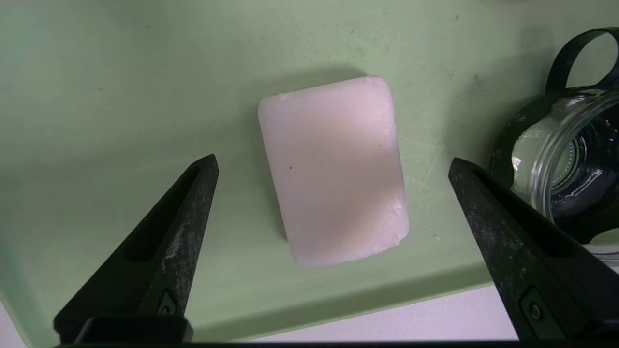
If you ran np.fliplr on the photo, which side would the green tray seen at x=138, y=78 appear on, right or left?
Right.

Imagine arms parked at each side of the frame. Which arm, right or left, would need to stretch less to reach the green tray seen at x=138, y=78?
Left.

